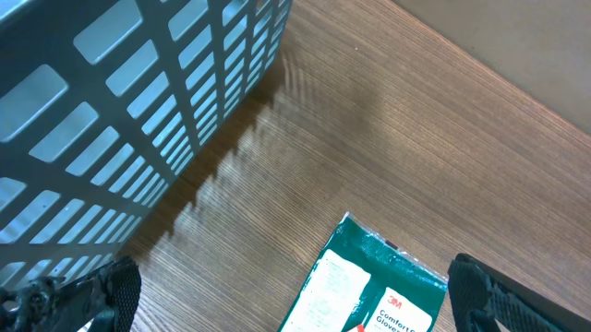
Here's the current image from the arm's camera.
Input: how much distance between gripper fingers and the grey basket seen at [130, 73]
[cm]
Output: 10.7 cm
